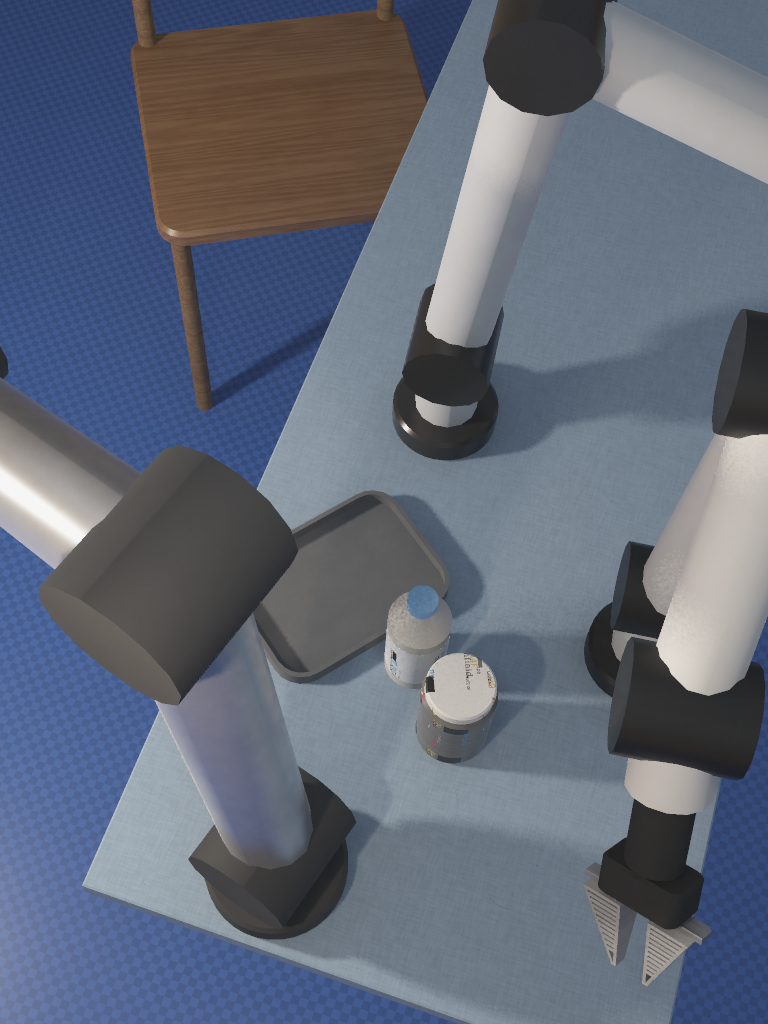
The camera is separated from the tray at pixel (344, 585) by 1.43 metres.
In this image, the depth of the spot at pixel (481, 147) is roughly 1.13 metres.
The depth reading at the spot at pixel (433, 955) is 1.24 metres.
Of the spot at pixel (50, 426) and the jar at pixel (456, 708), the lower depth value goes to the spot at pixel (50, 426).
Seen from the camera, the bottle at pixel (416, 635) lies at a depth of 1.27 metres.
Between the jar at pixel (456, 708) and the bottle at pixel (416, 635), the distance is 0.09 metres.
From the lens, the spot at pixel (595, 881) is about 1.06 metres away.
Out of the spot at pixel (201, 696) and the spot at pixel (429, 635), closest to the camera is the spot at pixel (201, 696).
